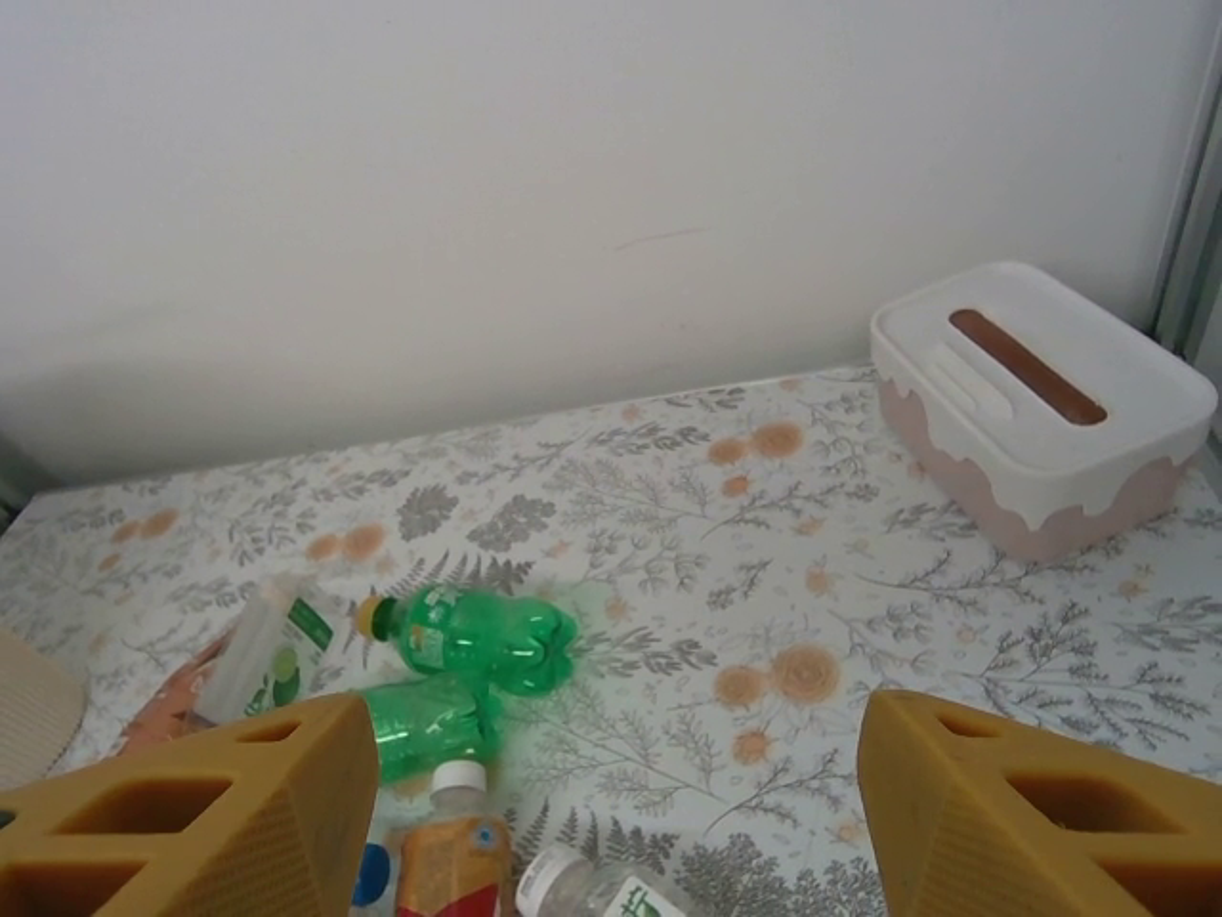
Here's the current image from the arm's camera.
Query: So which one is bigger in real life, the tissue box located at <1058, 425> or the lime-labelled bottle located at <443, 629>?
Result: tissue box
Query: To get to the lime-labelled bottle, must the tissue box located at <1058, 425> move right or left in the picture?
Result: left
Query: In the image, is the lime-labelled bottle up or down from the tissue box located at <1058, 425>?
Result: down
